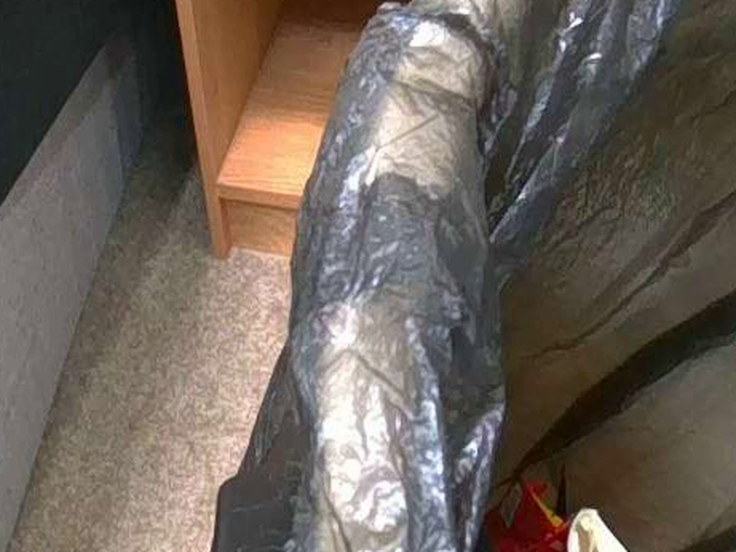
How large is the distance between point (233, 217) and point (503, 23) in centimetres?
59.3

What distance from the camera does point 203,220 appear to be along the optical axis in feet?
2.513

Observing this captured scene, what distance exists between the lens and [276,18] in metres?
0.835

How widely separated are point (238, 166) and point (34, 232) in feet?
0.659

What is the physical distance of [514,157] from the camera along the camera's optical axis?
0.172 metres

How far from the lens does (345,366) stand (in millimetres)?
109

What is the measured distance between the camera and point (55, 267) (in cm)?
61.2

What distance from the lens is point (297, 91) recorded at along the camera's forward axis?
77.9cm

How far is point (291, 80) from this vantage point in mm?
789

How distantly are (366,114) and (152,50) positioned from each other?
73.6cm

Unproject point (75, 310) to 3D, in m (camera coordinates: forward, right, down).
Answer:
(0.666, -0.256, 0.021)

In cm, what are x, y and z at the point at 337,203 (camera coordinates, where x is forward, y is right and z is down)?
(12.9, -0.5, -0.9)

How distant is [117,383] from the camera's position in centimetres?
64.6

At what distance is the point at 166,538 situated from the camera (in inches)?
22.23

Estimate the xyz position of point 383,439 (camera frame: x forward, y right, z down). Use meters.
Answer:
(0.106, 0.002, 0.016)
